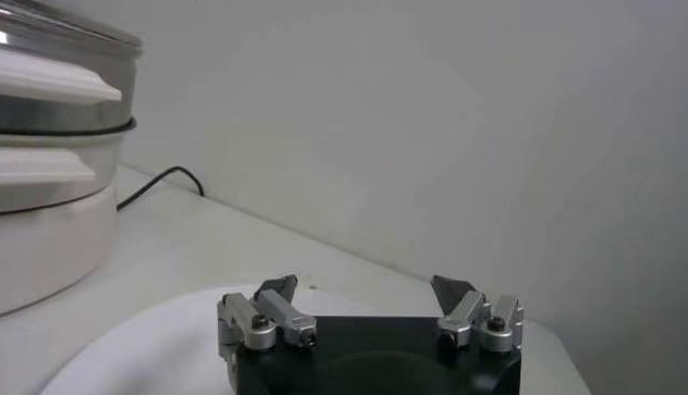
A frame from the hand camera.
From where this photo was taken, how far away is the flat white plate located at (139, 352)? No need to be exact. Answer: 26 centimeters.
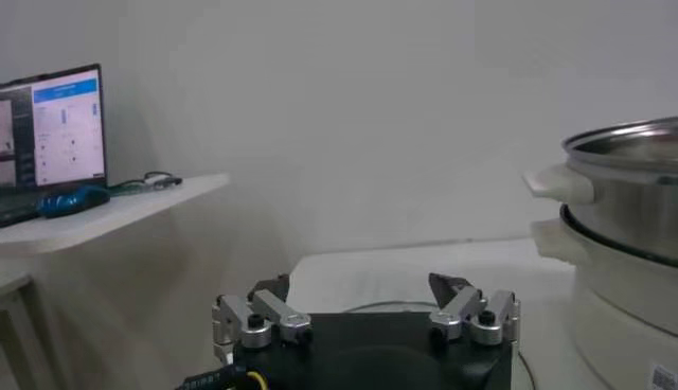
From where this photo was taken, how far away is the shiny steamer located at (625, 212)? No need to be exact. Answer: 26 centimeters.
